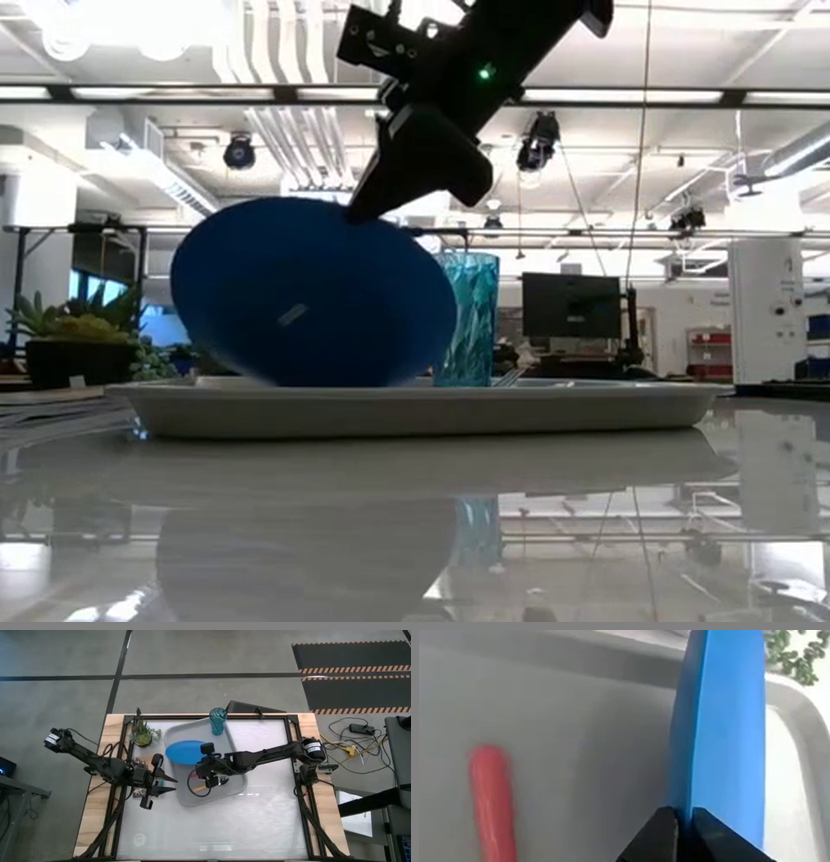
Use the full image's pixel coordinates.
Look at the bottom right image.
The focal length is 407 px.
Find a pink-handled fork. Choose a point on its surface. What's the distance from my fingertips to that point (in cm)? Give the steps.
Where the fingertips would meet: pixel (693, 831), depth ≈ 10.9 cm
Pink-handled fork: pixel (494, 839), depth ≈ 20.5 cm
Forward = object depth - fingertip depth = 20.5 - 10.9 = 9.6 cm
Right of the fingertips ≈ -9.2 cm
Down from the fingertips ≈ 2.0 cm
Straight-line distance = √(forward² + right² + down²) = √(9.6² + (-9.2)² + 2.0²) = 13.4 cm
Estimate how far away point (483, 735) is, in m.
0.22
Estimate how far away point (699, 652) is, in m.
0.12
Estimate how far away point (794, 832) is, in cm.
35.2
